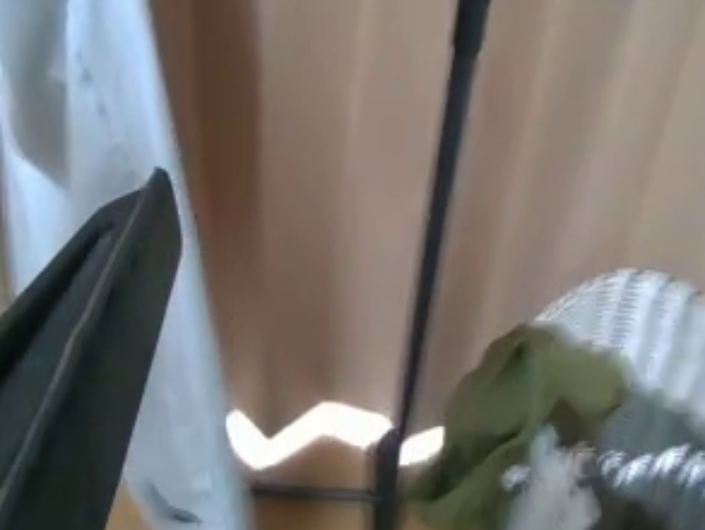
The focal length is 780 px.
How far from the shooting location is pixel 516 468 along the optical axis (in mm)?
652

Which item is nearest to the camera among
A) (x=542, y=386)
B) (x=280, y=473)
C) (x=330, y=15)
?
(x=542, y=386)

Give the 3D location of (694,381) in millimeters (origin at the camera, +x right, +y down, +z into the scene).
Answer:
(391, 133, 869)

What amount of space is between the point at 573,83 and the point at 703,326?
0.312m

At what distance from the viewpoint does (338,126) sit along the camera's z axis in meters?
0.918

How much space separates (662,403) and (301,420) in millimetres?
534

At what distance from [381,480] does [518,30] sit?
64.6 centimetres

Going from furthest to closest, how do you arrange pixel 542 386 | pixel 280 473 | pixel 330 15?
pixel 280 473, pixel 330 15, pixel 542 386

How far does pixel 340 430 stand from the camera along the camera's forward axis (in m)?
1.183

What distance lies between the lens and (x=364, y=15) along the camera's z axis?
83.4 centimetres

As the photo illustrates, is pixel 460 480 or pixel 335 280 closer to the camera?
pixel 460 480

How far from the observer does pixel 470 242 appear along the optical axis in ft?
3.337

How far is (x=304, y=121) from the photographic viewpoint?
3.010 feet

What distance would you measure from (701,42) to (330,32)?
42.0 centimetres

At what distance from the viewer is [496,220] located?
0.995 metres

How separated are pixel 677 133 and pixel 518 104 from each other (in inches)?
8.23

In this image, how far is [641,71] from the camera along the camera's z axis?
2.864ft

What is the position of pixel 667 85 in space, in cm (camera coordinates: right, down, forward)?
(37.0, -21.1, 88.4)

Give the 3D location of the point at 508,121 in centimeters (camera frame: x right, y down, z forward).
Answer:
(18.6, -16.9, 90.6)

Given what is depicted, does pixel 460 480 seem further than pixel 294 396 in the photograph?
No

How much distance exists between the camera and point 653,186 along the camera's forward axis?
971 millimetres

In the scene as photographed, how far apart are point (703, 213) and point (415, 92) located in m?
0.428

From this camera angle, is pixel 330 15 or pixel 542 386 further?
pixel 330 15
